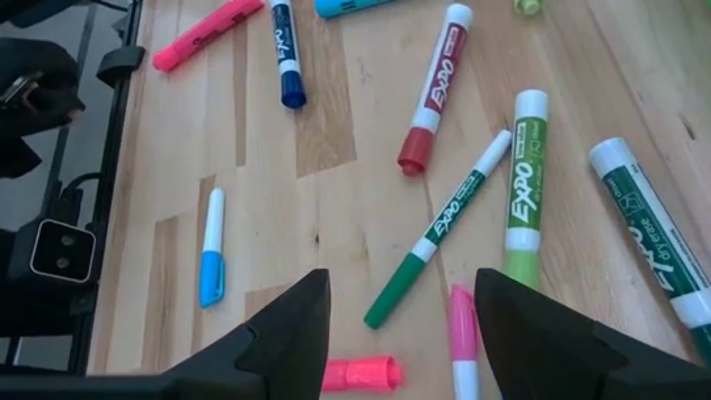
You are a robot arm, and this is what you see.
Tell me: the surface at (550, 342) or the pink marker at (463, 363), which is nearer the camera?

The surface at (550, 342).

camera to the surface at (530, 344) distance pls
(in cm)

7.6 cm.

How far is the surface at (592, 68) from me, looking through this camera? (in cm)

24.4 cm.

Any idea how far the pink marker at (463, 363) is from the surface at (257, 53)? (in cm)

29.6 cm.

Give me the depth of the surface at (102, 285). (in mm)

335 mm.

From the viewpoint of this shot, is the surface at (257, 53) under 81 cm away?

Yes.

